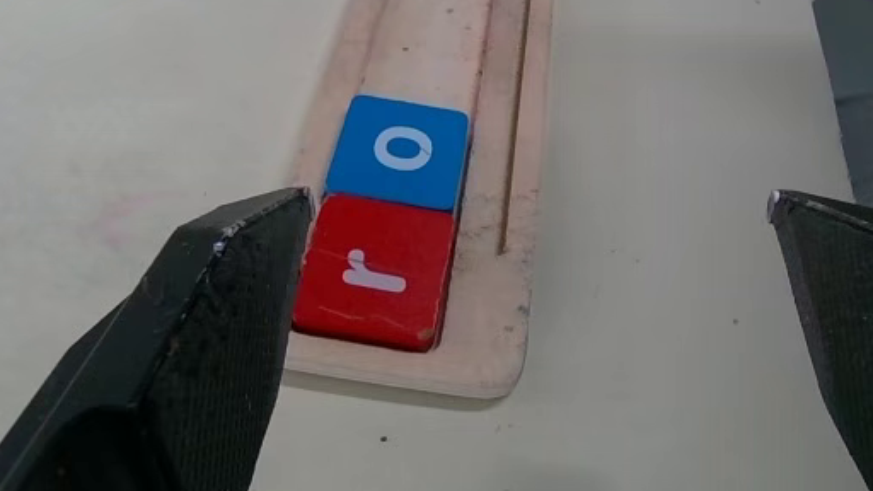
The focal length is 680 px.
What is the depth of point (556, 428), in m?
0.142
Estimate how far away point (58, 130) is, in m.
0.171
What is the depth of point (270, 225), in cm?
8.6
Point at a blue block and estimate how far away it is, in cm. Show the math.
Pixel: (399, 152)
Edges: (338, 142), (464, 163)
Apparent span = √((464 - 338)² + (163 - 142)²) = 128 px
Actual span ≈ 3.2 cm
Distance from the camera = focal length × actual span / apparent span = 680 × 3.2 / 128 = 17.0 cm
